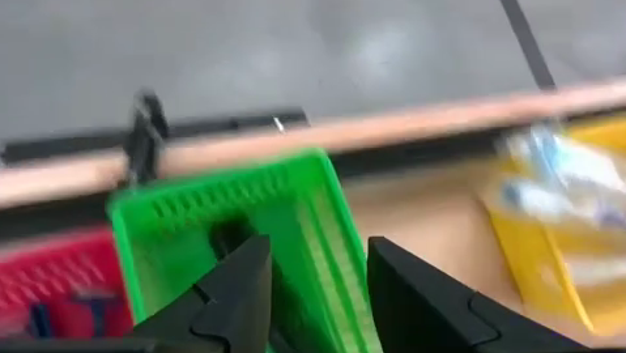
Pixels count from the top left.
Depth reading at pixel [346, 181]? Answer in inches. ~11.4 inches
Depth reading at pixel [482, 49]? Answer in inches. ~60.1 inches
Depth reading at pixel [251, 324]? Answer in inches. ~2.9 inches
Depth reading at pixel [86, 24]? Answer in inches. ~48.0 inches
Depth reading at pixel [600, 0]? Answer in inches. ~68.1 inches
